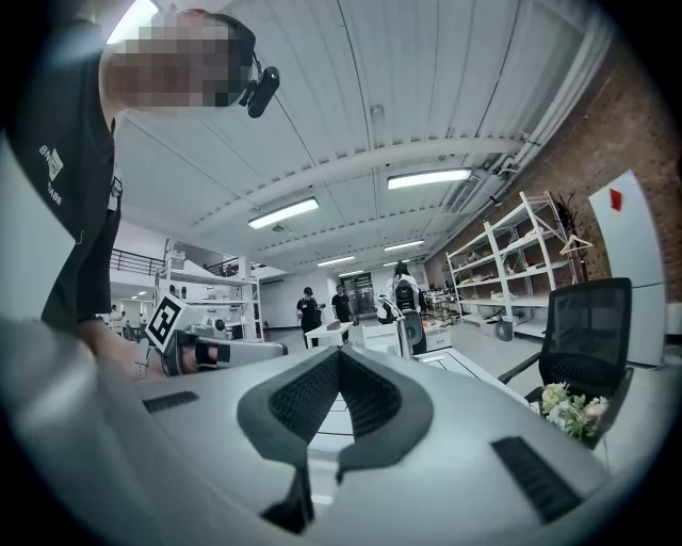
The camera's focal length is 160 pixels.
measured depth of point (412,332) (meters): 2.02
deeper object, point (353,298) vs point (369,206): point (353,298)
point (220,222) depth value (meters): 2.39
